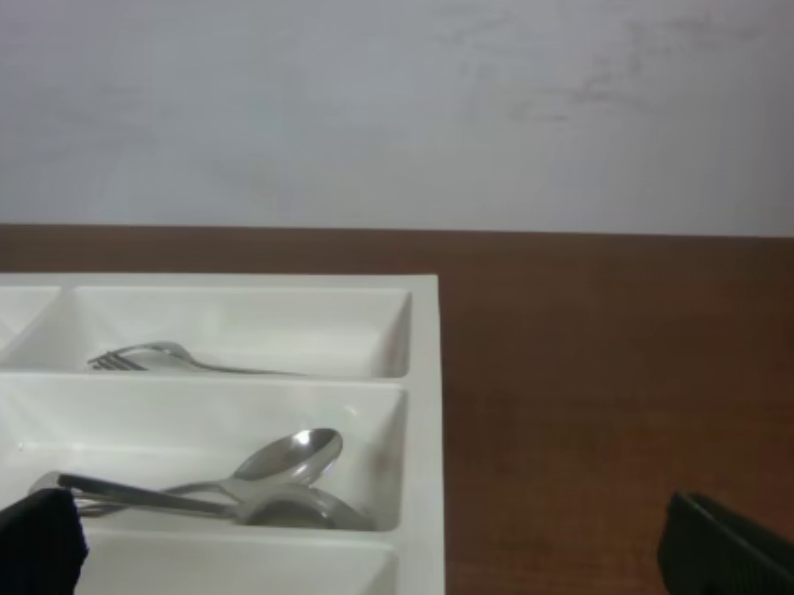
| the metal utensil seen at (x=291, y=461) side relative to gripper (left/right) | Left |
| the metal utensil seen at (x=291, y=461) forward distance from tips along the approach axis | 18.2 cm |
